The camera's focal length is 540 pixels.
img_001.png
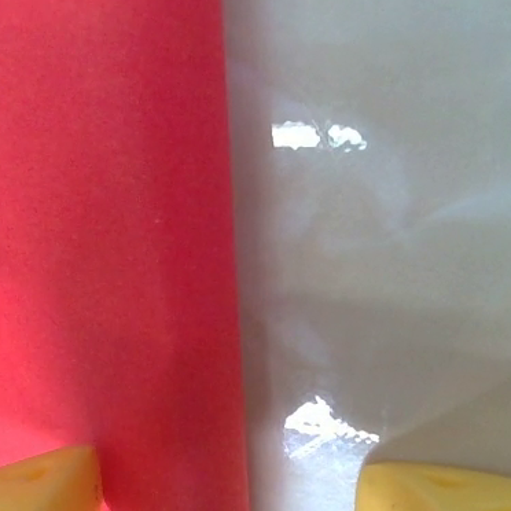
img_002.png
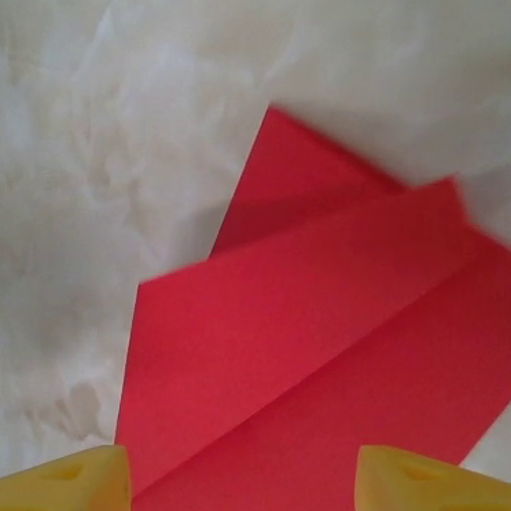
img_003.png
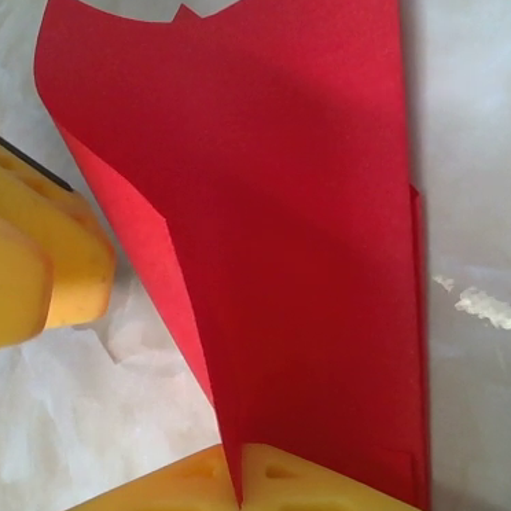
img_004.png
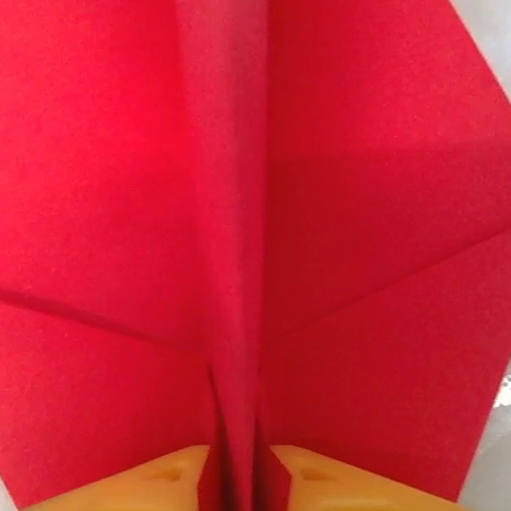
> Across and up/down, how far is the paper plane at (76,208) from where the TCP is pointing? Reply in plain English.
Needs 3.1 cm left and 3.8 cm up to point at the paper plane at (76,208).
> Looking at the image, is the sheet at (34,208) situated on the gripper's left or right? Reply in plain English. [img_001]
left
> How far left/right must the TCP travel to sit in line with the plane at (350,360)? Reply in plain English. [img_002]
Best guess: 2.9 cm right.
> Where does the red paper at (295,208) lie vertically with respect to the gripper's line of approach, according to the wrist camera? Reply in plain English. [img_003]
3.9 cm up in the tool frame.
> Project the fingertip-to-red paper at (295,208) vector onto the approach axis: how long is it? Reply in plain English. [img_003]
2.6 cm in the pointing direction.
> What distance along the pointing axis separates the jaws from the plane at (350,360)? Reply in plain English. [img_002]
About 5.2 cm along the axis.
